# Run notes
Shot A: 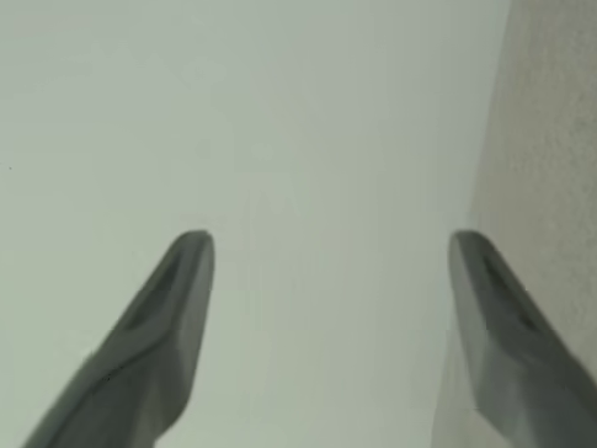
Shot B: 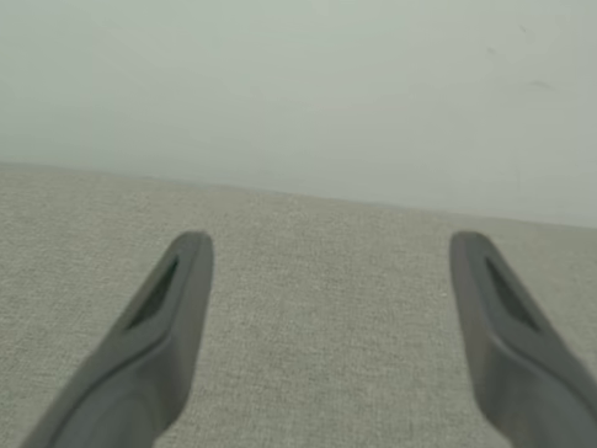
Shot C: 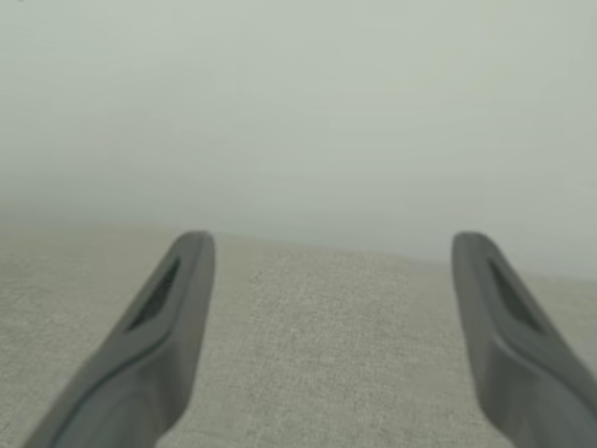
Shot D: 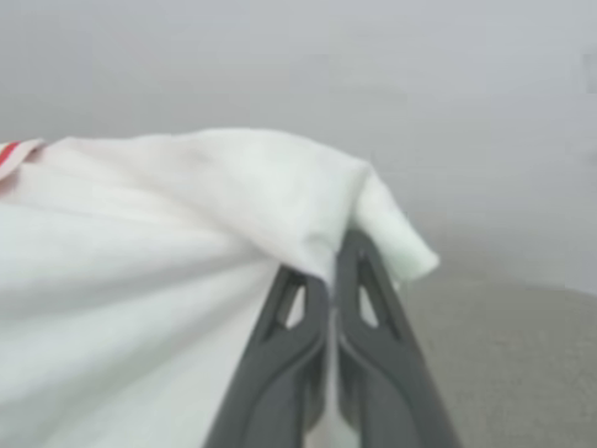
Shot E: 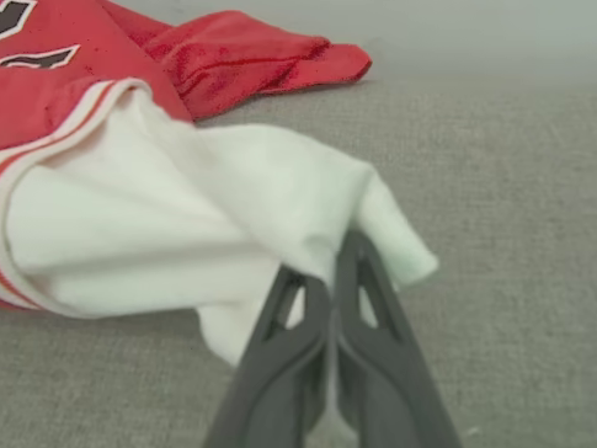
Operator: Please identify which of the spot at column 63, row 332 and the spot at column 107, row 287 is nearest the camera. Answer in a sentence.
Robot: When the spot at column 63, row 332 and the spot at column 107, row 287 are compared by distance to the camera, the closer is the spot at column 107, row 287.
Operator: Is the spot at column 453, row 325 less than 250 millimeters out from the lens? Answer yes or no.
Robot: yes
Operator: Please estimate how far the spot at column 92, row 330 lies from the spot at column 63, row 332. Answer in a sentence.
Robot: A straight line from the spot at column 92, row 330 to the spot at column 63, row 332 would be 9 millimeters long.
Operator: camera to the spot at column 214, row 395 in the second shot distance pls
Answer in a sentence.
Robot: The range from the camera to the spot at column 214, row 395 in the second shot is 301 millimeters.
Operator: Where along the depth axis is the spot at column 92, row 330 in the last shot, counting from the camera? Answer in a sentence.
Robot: Measured from the camera, the spot at column 92, row 330 in the last shot is 180 millimeters away.
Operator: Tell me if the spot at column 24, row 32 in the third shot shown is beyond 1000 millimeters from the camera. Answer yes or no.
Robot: no
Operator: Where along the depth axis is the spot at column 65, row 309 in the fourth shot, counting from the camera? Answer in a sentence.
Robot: The scene depth at the spot at column 65, row 309 in the fourth shot is 146 millimeters.
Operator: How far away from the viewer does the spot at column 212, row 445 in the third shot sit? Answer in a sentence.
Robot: The distance between the camera and the spot at column 212, row 445 in the third shot comes out to 299 millimeters.
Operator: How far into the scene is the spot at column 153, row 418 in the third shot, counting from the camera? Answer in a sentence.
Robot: In camera coordinates, the spot at column 153, row 418 in the third shot has a depth of 81 millimeters.
